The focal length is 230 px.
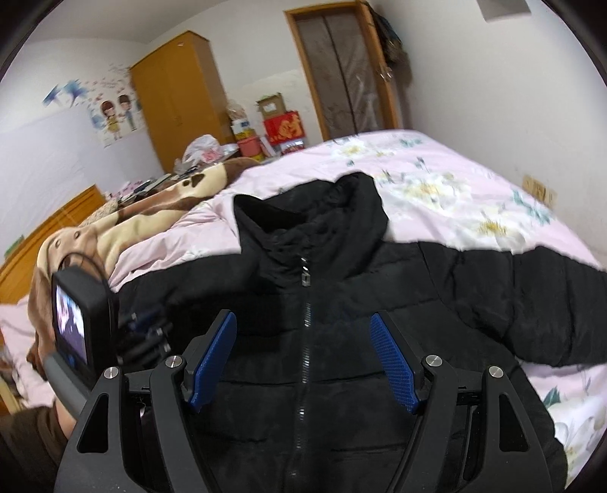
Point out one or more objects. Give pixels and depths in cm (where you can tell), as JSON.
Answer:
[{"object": "bed", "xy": [436, 182], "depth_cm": 45.4}, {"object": "wooden headboard", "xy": [29, 261]}, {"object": "zip", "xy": [303, 333], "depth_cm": 27.8}, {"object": "jacket", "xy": [342, 341], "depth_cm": 25.2}, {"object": "wooden wardrobe", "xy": [178, 98], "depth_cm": 166.7}, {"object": "door", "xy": [342, 72], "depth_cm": 214.8}]

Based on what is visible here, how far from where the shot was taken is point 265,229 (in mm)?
449

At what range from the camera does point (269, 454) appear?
0.161 metres

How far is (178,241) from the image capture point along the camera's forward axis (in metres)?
0.617

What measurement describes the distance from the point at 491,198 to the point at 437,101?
168.3 centimetres

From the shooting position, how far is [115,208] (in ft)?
3.301

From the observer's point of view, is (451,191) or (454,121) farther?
(454,121)

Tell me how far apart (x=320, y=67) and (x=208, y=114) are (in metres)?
1.444

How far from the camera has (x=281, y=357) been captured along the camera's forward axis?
257mm

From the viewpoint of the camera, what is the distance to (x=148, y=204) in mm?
817

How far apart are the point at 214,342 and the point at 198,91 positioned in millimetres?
2425

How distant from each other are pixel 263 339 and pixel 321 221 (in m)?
0.237

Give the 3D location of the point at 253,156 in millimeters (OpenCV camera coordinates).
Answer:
(-506, -1042, 2289)

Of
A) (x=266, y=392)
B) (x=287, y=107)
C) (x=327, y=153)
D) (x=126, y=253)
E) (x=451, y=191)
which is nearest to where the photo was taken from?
(x=266, y=392)

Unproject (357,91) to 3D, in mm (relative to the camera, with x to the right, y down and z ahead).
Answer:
(690, -1999, 2291)

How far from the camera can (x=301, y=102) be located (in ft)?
7.174

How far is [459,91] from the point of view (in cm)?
100.7

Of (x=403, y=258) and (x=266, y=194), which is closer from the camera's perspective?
(x=403, y=258)
